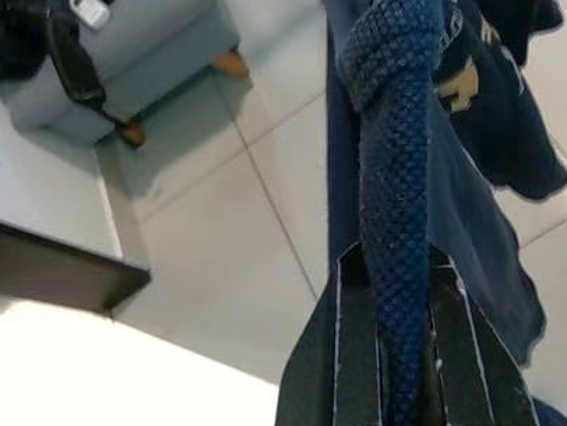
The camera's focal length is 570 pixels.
How far from the camera would you say the spot at (369, 169) is?
Answer: 8.0 cm
How far from the camera would you say the spot at (356, 306) is?
Answer: 7.7 cm
How far from the camera would you say the spot at (429, 380) is?
Answer: 7.1 cm
How far from the camera would you say the spot at (292, 363) is?
Answer: 7.6 cm
How far from the camera would you say the spot at (363, 354) is?
Answer: 7.1 cm
How far from the camera would you say the spot at (37, 25) is?
Answer: 112.8 cm
